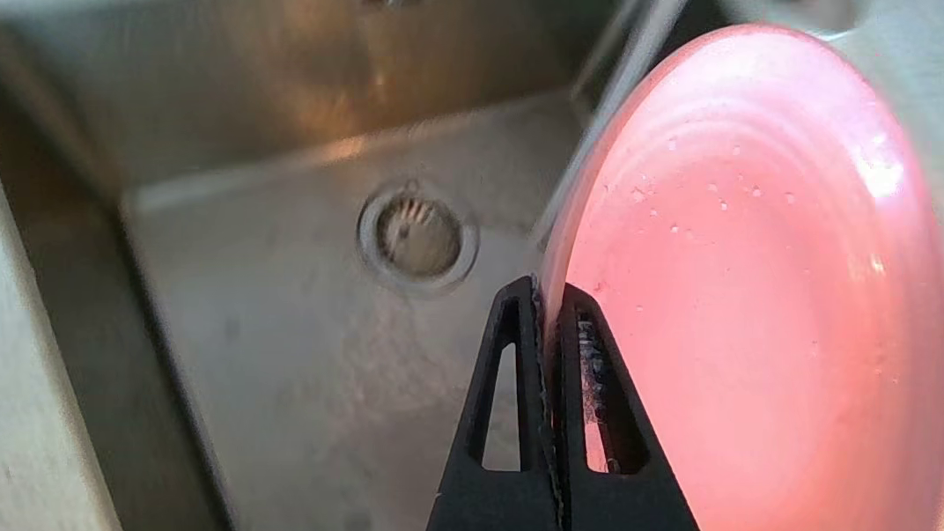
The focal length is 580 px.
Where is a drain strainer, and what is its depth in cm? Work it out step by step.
Position in the image: (416, 234)
Endpoints: (366, 202), (465, 273)
Size in the image = √((465 − 366)² + (273 − 202)²) = 122 px
Actual size ≈ 11.2 cm
Distance from the camera = focal length × actual size ÷ size in the image = 580 × 11.2 ÷ 122 = 53.2 cm
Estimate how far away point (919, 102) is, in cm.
44.9
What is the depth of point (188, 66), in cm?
38.1
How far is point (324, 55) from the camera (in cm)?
42.3
